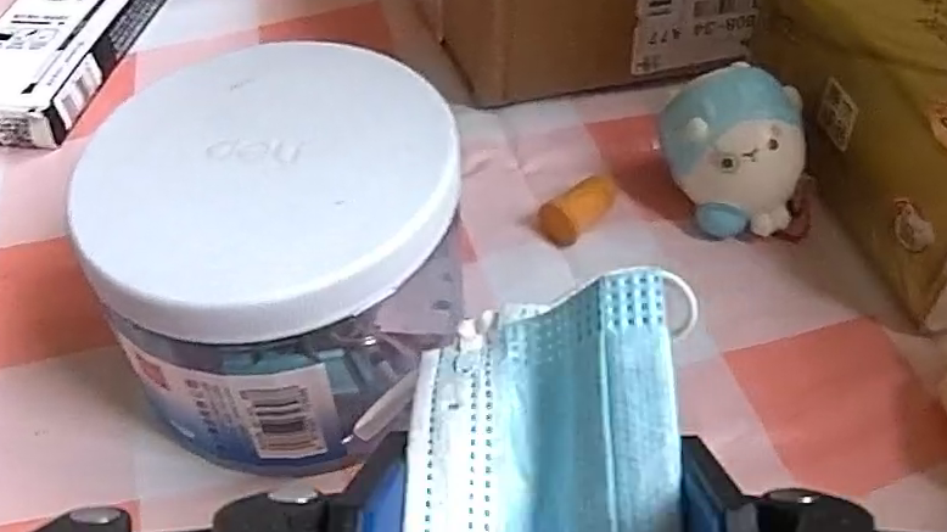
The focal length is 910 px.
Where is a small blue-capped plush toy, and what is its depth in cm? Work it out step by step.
Pixel: (740, 163)
Opposite edges: (721, 68), (745, 238)
Span in the image = sqrt((745 - 721)^2 + (238 - 68)^2) = 172 px
Real span ≈ 5.6 cm
Distance = focal length * real span / span in the image = 910 * 5.6 / 172 = 29.6 cm
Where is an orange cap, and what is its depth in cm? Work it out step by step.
Pixel: (578, 210)
Opposite edges: (543, 237), (610, 177)
Span in the image = sqrt((610 - 543)^2 + (237 - 177)^2) = 90 px
Real span ≈ 3.0 cm
Distance = focal length * real span / span in the image = 910 * 3.0 / 90 = 30.3 cm
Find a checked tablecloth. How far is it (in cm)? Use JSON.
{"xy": [800, 385], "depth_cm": 25.1}
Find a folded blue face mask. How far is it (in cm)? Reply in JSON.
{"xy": [556, 494], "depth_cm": 13.2}
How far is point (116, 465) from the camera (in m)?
0.225
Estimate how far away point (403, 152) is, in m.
0.213
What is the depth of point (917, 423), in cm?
24.1
